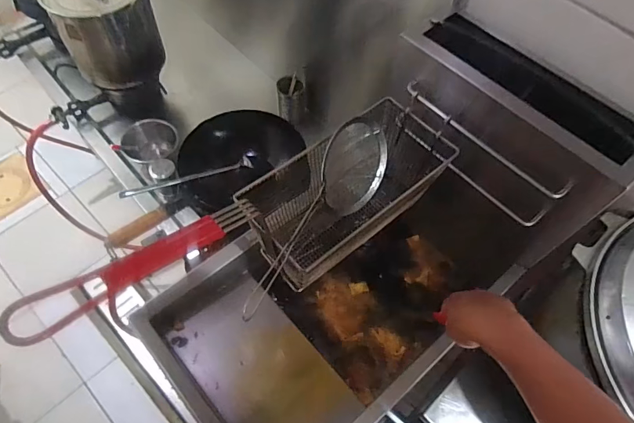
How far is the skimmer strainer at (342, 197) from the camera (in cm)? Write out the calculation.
Opposite edges: (352, 120), (247, 321)
Physical size ≈ 41.1 cm
Apparent size = √((352 - 247)² + (321 - 120)²) = 227 px
Focal length ≈ 400 px
Distance = focal length · physical size / apparent size = 400 · 41.1 / 227 = 72.4 cm
